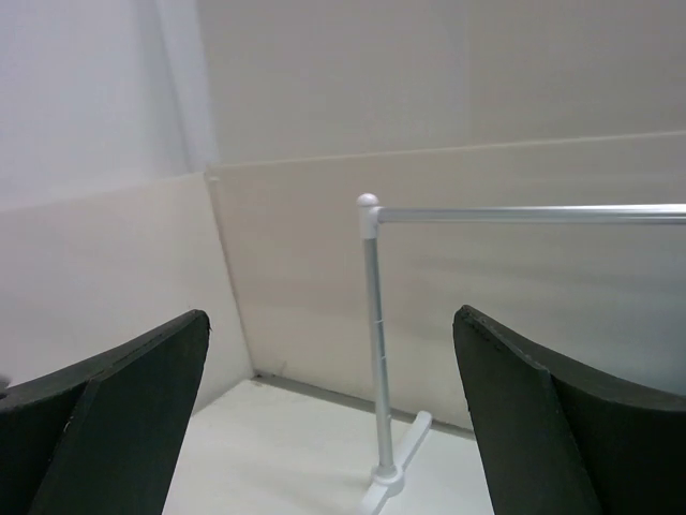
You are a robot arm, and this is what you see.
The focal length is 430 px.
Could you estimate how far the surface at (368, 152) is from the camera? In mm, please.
Roughly 850 mm.
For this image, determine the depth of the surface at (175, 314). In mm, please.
Roughly 1008 mm.
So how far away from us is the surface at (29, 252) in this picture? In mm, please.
Roughly 765 mm.
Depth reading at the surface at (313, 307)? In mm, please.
Roughly 1010 mm.
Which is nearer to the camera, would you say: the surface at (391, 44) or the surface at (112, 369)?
The surface at (112, 369).
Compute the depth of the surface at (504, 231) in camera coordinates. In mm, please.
Roughly 731 mm.
